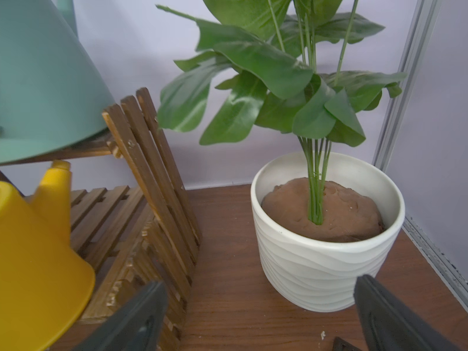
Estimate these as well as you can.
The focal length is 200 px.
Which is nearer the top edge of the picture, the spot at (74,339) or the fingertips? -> The fingertips are nearer the top of the picture than the spot at (74,339).
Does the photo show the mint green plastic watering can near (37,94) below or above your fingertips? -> The mint green plastic watering can near (37,94) appears above the fingertips in the photo.
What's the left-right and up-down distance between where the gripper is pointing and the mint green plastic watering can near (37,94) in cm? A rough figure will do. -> For the TCP to aim directly at the mint green plastic watering can near (37,94), the required in-plane correction is 18 cm left and 7 cm up.
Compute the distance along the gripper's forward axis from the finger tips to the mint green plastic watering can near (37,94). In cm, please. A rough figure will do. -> Measured along the approach axis, the fingertips are short of the mint green plastic watering can near (37,94) by 12 cm.
